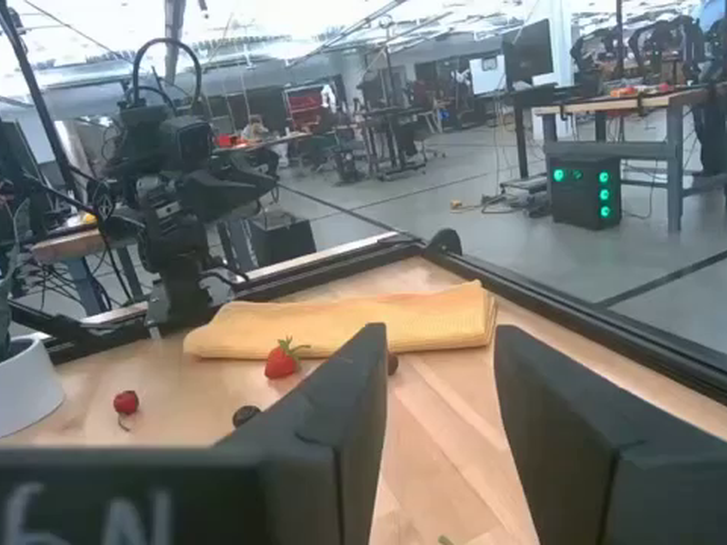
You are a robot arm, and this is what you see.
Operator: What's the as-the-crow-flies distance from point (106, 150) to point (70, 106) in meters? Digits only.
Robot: 4.78
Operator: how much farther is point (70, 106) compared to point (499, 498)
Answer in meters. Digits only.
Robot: 4.29
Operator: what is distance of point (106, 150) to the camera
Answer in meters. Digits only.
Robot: 0.64
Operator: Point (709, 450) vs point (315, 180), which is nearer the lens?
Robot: point (709, 450)
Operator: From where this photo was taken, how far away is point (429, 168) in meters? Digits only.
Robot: 5.67
